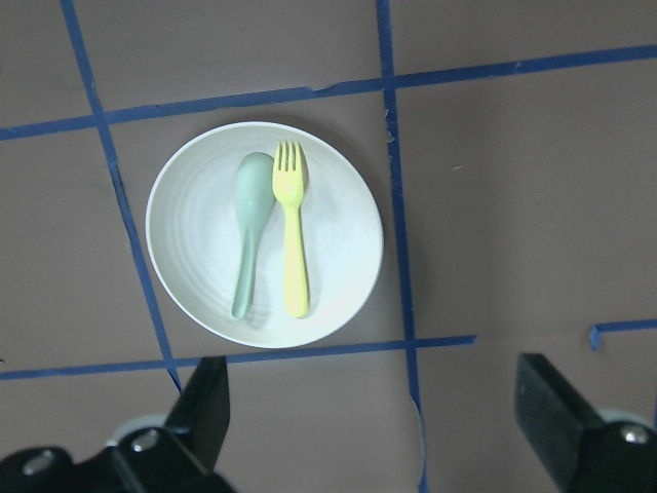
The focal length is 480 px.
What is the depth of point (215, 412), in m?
0.13
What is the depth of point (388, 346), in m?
0.46
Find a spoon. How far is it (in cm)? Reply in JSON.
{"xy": [254, 195], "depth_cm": 39.6}
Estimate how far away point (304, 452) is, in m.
0.51
